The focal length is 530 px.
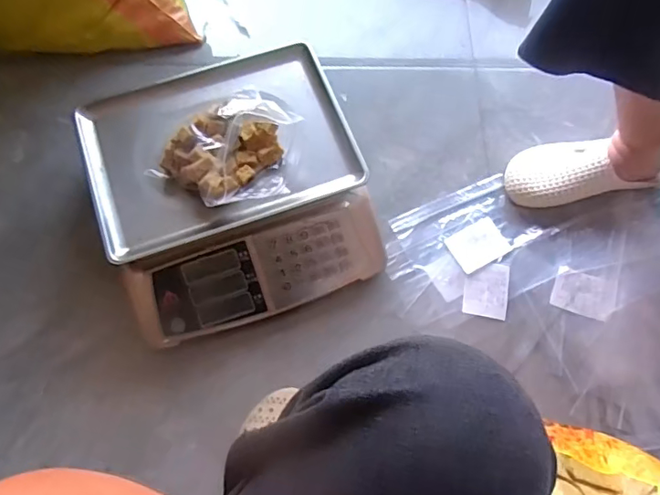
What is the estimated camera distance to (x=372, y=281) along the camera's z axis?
2.478 ft

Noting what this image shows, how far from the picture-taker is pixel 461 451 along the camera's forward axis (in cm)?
26.7

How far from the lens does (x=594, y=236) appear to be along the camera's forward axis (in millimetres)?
788

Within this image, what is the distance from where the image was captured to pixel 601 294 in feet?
2.452

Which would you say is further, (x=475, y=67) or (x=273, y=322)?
(x=475, y=67)

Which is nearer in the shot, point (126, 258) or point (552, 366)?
point (126, 258)

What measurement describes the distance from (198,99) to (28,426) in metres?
0.481

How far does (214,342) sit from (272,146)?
0.896 ft

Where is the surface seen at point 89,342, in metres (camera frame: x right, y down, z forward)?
(-0.317, 0.126, 0.698)

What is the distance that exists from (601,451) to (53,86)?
91.4 centimetres

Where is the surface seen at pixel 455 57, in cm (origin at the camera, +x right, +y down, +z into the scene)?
(21.0, -31.9, 90.0)

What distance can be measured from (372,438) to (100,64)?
85.2 centimetres

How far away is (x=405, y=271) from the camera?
2.490 feet

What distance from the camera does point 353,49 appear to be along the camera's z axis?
88.8 centimetres

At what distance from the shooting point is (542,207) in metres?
0.785

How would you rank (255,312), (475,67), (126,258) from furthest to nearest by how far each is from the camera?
1. (475,67)
2. (255,312)
3. (126,258)

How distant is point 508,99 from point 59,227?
723 mm

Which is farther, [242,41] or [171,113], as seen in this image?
[242,41]

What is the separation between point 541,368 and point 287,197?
16.19 inches

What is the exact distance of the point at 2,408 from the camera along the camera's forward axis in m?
0.668

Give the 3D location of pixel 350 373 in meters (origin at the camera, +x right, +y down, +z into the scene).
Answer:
(0.012, 0.077, 0.329)

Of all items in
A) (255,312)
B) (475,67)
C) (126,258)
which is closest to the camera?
(126,258)

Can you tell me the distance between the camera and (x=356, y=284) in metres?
0.749
